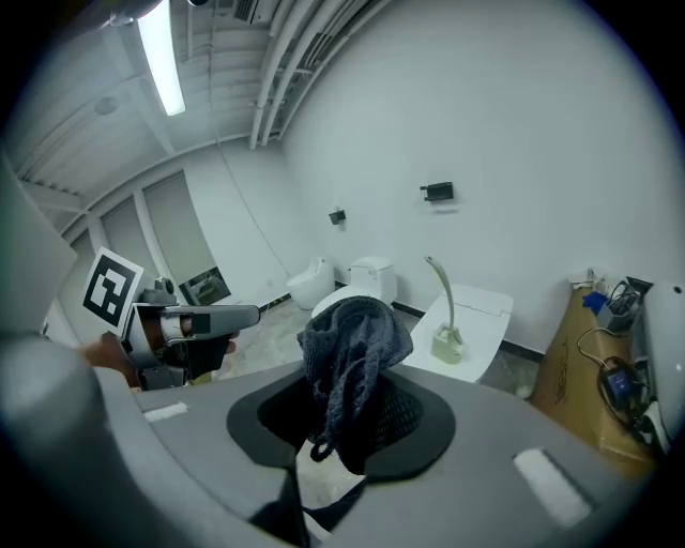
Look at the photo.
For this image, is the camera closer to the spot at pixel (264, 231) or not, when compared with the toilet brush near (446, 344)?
No

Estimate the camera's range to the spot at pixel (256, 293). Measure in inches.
About 96.7 in

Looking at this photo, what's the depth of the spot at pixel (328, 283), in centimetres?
About 216.5 cm

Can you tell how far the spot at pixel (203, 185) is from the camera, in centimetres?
About 171.0 cm

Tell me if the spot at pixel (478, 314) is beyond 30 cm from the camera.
Yes

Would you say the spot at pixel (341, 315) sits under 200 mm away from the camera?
Yes

